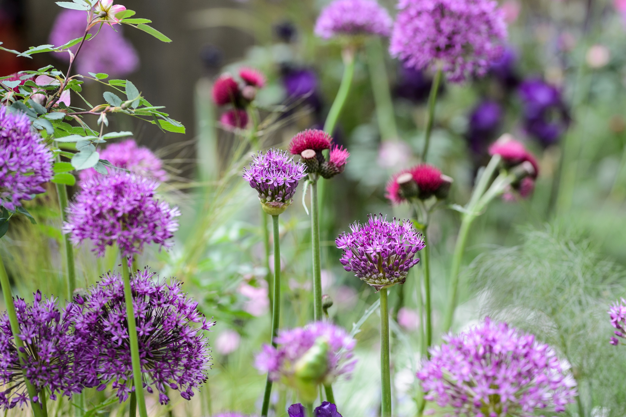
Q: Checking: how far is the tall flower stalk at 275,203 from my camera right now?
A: It's roughly 49.6 centimetres from the lens.
